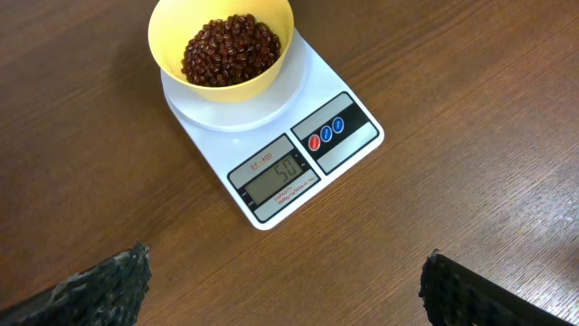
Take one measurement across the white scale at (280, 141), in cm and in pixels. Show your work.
Physical size: about 15.2 cm
Edges: (205, 158), (328, 66)
Apparent size = sqrt((328 - 205)^2 + (158 - 66)^2) = 154 px
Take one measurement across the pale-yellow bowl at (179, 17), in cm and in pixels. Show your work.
Physical size: about 11.5 cm
Edges: (151, 51), (286, 51)
Apparent size = 286 - 151 = 135 px
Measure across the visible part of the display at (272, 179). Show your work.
Physical size: about 5.1 cm
Edges: (251, 195), (296, 162)
Apparent size = sqrt((296 - 251)^2 + (195 - 162)^2) = 56 px
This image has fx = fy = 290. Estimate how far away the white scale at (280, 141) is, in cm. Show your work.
Distance from the camera = focal length * physical size / apparent size = 290 * 15.2 / 154 = 28.6 cm
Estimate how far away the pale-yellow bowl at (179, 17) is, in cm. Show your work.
Distance from the camera = focal length * physical size / apparent size = 290 * 11.5 / 135 = 24.7 cm
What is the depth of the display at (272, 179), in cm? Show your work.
Distance from the camera = focal length * physical size / apparent size = 290 * 5.1 / 56 = 26.4 cm
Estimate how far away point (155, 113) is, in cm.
31.4
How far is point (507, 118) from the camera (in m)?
0.300
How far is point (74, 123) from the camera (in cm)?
31.4
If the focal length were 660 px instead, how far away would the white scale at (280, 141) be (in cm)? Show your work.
Distance from the camera = focal length * physical size / apparent size = 660 * 15.2 / 154 = 65.1 cm
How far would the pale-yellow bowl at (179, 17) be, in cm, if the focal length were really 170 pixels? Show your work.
Distance from the camera = focal length * physical size / apparent size = 170 * 11.5 / 135 = 14.5 cm
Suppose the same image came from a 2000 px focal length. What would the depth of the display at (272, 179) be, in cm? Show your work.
Distance from the camera = focal length * physical size / apparent size = 2000 * 5.1 / 56 = 182.1 cm
